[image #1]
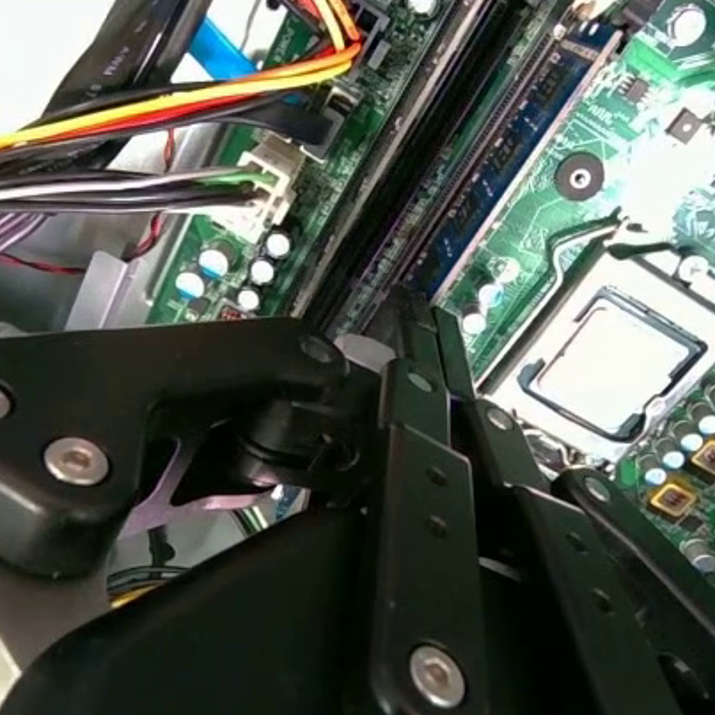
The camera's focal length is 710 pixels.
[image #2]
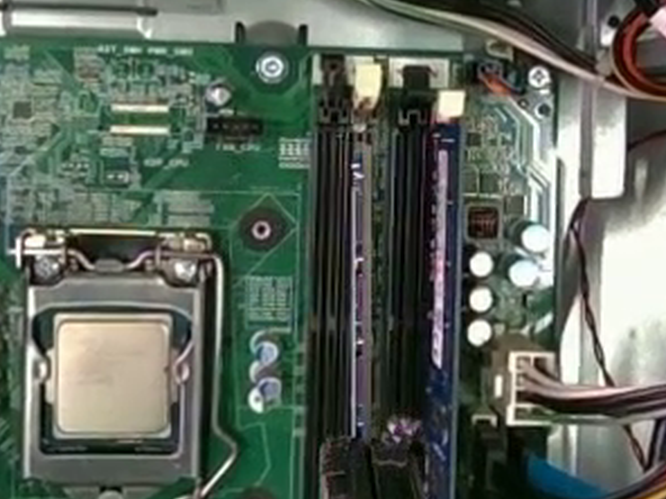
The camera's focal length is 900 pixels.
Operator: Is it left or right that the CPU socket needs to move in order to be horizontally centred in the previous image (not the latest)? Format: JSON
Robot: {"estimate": "left"}
